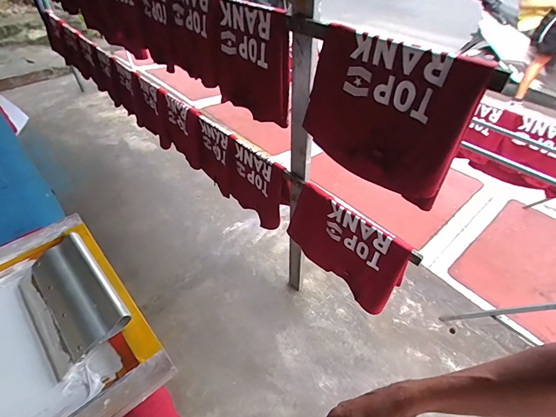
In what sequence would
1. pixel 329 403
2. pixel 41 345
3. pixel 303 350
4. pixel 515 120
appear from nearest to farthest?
pixel 41 345, pixel 329 403, pixel 303 350, pixel 515 120

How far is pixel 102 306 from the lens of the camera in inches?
22.34

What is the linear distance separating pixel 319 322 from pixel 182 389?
0.67 m

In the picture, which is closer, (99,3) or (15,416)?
(15,416)

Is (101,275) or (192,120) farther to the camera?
(192,120)

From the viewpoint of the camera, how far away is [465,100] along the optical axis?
609 mm

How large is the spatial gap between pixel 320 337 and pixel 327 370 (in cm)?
14.5

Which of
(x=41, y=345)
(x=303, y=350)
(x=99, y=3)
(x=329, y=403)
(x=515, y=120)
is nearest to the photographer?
(x=41, y=345)

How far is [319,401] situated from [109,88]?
7.892ft

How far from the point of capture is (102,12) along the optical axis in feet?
5.71

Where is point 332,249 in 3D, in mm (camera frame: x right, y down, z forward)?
(202, 153, 1202)

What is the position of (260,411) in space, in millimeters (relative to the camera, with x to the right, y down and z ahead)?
(-68, 811, 1291)

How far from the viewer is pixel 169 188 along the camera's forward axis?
2.27 m

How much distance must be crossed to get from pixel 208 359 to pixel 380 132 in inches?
48.56

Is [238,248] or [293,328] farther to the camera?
[238,248]

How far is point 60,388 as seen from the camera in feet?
1.72

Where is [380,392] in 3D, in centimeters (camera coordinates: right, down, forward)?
(13.9, 25.0, 44.0)

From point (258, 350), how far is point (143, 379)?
1.00 meters

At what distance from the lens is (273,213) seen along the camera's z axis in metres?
1.45

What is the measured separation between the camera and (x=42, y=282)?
2.073 ft

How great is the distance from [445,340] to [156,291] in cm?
142.9

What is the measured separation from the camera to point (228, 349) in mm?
1515

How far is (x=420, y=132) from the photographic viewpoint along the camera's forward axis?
0.73 meters
